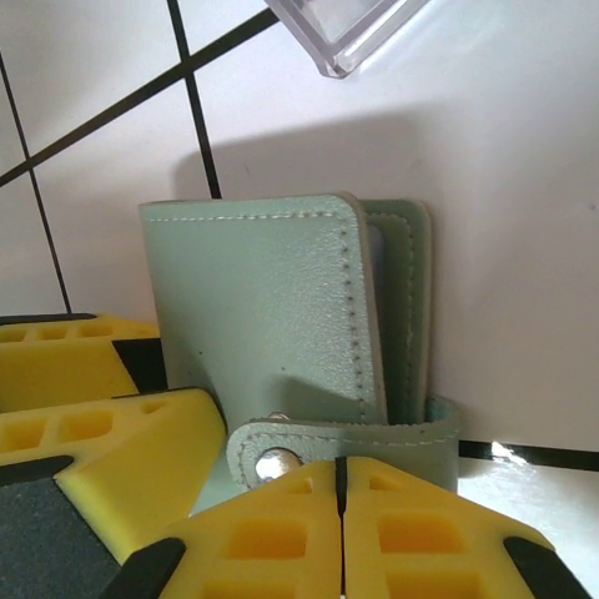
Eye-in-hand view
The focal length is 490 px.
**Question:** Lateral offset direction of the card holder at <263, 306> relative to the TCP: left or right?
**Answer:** Measured against the claw, the card holder at <263, 306> lies left.

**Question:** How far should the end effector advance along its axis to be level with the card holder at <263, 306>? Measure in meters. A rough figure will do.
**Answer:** The remaining forward travel before the fingers are even with the card holder at <263, 306> is 0.02 m.

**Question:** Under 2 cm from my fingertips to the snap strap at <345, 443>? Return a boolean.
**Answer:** true

